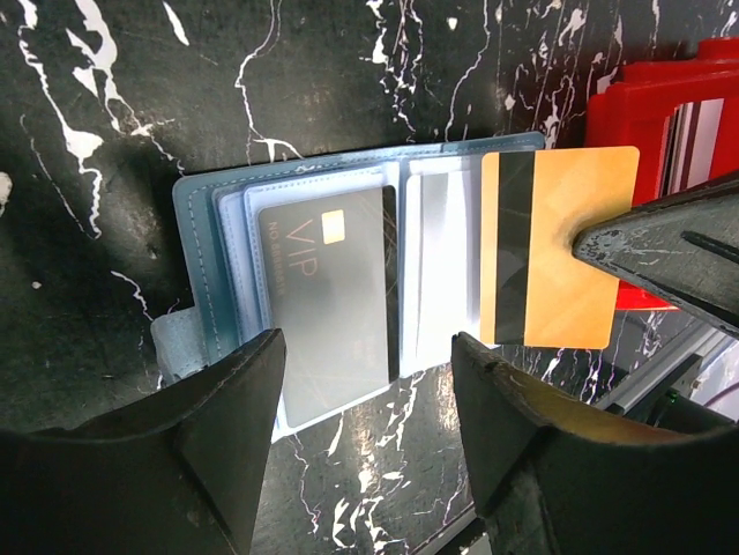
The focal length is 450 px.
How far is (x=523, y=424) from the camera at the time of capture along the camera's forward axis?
8.0 cm

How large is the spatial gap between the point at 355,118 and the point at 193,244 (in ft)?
0.232

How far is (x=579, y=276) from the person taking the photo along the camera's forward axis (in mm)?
178

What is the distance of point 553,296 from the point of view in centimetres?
18.3

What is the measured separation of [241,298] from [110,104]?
0.210 ft

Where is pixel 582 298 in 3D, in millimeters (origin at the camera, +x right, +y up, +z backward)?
(85, -7, -181)

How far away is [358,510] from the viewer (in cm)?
23.3

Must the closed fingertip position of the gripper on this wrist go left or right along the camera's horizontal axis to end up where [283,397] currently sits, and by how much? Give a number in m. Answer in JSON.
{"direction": "left", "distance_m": 0.030}

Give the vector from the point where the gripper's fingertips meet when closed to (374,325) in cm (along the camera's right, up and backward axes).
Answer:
(0.3, 0.2, -3.1)

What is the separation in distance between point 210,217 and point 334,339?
0.065m

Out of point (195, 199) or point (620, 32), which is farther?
point (620, 32)

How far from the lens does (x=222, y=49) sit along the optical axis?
0.126m

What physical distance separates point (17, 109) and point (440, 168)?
130 millimetres

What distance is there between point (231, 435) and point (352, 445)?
129mm

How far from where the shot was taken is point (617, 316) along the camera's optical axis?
1.161 feet

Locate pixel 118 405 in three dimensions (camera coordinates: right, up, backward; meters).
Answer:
(-0.079, -0.039, -0.140)

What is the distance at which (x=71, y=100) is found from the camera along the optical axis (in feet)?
0.358

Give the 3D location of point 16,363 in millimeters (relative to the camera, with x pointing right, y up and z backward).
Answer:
(-96, -22, -120)

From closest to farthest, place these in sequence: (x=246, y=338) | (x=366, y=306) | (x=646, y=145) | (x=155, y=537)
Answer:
(x=155, y=537) → (x=246, y=338) → (x=366, y=306) → (x=646, y=145)

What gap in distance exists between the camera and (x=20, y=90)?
0.103m

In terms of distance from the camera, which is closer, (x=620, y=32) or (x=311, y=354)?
(x=311, y=354)

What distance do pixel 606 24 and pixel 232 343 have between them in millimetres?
238

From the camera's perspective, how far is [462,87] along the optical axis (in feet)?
0.600

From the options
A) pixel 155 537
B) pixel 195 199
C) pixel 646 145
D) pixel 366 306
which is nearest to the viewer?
pixel 155 537

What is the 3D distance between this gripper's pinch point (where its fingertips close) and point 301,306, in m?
0.026

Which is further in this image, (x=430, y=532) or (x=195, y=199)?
(x=430, y=532)

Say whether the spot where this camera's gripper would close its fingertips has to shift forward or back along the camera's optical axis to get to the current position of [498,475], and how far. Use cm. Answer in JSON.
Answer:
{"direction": "back", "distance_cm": 5.4}
